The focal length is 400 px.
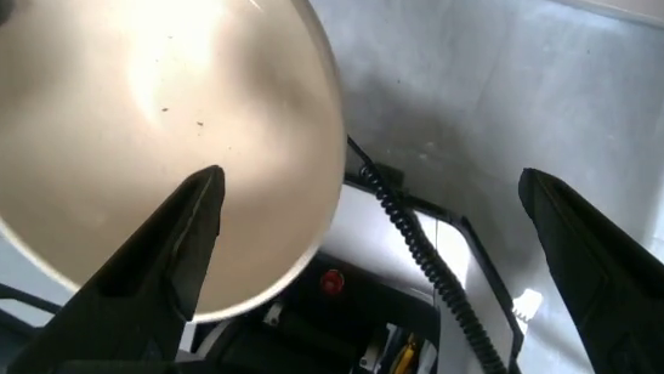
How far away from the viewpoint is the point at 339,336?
543mm

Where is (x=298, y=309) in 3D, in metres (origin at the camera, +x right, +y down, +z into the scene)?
(-0.047, 0.171, 0.557)

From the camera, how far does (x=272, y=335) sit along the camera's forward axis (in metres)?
0.504

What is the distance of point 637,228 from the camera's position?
594 mm

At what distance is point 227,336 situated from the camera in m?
0.465

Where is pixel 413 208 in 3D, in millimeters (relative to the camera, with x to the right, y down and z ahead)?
(95, 25, 456)

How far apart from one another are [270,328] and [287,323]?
0.027 metres

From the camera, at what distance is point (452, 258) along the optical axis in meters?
0.450

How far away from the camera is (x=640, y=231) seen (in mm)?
593

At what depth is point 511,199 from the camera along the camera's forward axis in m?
0.642

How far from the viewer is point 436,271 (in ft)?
1.448

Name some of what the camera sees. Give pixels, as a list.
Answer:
- cream bowl (129, 129)
